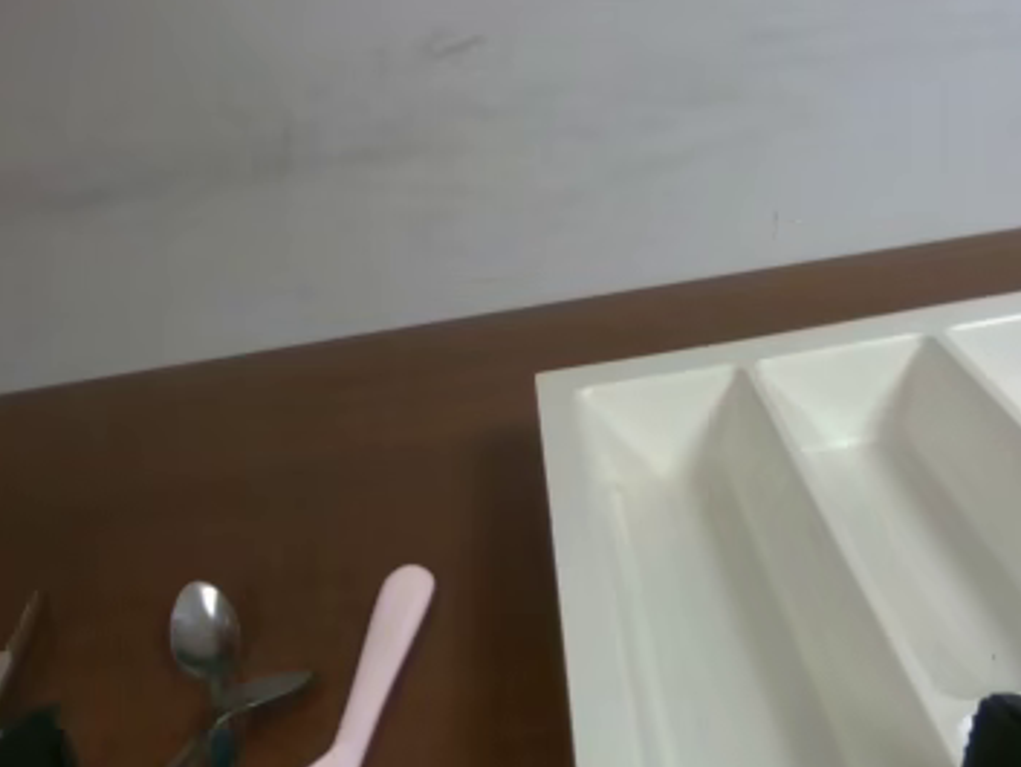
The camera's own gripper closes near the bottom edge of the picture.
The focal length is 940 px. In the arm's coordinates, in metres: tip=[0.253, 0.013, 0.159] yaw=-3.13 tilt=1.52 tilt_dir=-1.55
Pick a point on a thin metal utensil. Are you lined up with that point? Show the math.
Thin metal utensil: pixel (270, 690)
Spot straight below the gripper: below the picture
Gap right in the picture ≈ -0.124 m
Gap up in the picture ≈ 0.190 m
Picture right, in the arm's axes = (cos(yaw), sin(yaw)) = (cos(-3.13), sin(-3.13)) = (-1.000, -0.012)
Picture up, in the arm's axes = (-sin(yaw), cos(yaw)) = (0.012, -1.000)
Move = gap right × picture right + gap up × picture up = -0.124 × (-1.000, -0.012) + 0.190 × (0.012, -1.000) = (0.126, -0.189) m
Goal = tip + move = (0.253, 0.013) + (0.126, -0.189) = (0.379, -0.176) m
Length of the move = √(0.126² + (-0.189)²) = 0.227 m
Lined up (within 0.02 m)? 0.227 ≥ 0.02, so no
